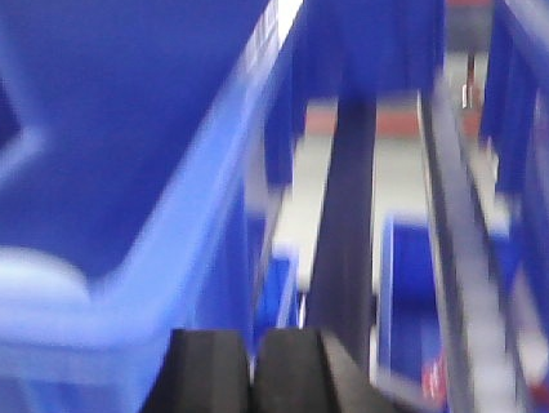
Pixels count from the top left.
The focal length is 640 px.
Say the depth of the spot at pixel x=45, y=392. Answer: 17.7 centimetres.
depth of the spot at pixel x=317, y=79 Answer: 65.1 centimetres.
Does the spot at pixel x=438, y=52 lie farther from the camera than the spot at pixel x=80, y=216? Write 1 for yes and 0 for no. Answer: 1
